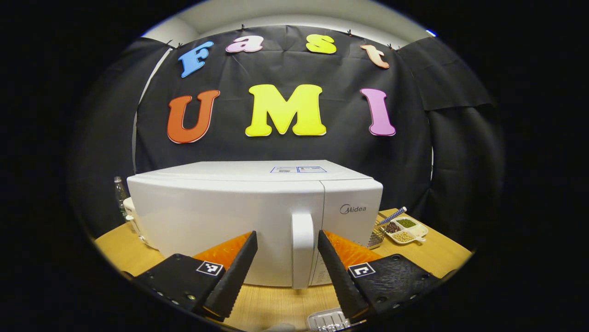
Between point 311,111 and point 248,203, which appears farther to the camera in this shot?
point 311,111

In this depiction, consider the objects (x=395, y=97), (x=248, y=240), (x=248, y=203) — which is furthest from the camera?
(x=395, y=97)

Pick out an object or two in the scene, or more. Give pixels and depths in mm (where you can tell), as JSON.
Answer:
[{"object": "light wooden table", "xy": [276, 304]}, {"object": "small metal wire basket", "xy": [376, 236]}, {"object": "white box-shaped microwave oven", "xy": [221, 216], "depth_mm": 136}, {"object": "clear ridged plastic tray", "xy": [327, 320]}]

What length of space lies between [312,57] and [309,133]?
509 mm

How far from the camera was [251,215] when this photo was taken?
0.14m

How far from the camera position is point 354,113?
605 mm

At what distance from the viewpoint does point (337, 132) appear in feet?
2.02

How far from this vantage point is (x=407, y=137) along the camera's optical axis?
0.57 metres

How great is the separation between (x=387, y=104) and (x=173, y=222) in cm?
91.9

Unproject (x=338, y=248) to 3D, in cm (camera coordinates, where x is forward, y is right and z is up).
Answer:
(10.0, 3.8, -7.5)

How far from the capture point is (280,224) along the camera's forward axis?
0.14m

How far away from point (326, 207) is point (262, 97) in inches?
24.57

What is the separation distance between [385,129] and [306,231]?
0.71 meters

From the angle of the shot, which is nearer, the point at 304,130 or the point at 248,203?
the point at 248,203

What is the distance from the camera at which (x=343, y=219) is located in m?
0.14

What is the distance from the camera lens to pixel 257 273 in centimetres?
14.7

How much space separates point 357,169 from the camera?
617 millimetres

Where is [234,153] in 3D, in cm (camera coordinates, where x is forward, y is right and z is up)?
(58.3, -24.5, 6.8)
